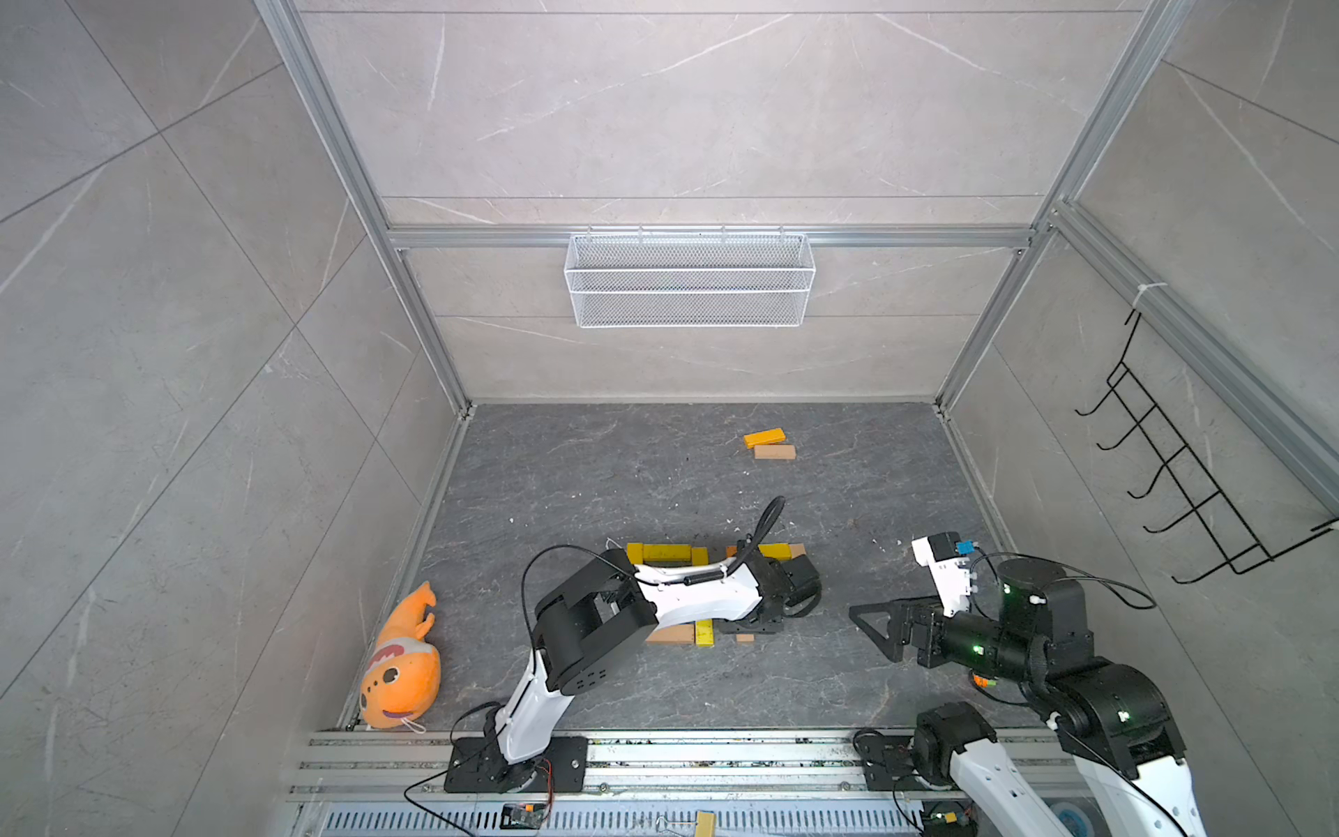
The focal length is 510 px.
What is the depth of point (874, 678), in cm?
83.6
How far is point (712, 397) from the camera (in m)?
1.269
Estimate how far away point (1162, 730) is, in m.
0.421
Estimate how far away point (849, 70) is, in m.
0.750
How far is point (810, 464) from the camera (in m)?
1.116
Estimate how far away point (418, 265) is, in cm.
99.6
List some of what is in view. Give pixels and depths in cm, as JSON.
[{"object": "tan wooden block", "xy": [765, 452], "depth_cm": 112.2}, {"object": "yellow block held", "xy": [652, 553], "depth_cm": 96.2}, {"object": "aluminium base rail", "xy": [638, 783], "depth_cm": 74.4}, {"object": "orange plush toy", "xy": [402, 678], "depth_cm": 74.0}, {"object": "amber yellow block", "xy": [776, 435], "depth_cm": 116.2}, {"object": "white wire mesh basket", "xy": [759, 287], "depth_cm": 89.8}]
